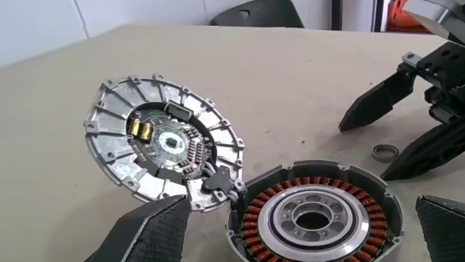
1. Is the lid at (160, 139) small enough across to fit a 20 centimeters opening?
Yes
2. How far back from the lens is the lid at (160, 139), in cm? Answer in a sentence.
The lid at (160, 139) is at a depth of 18.2 centimeters.
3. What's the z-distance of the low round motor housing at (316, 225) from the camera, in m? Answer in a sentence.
In camera coordinates, the low round motor housing at (316, 225) has a depth of 0.181 meters.
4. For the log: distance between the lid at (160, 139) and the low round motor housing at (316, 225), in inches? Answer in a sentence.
Taking depth into account, the lid at (160, 139) and the low round motor housing at (316, 225) are 3.8 inches apart.
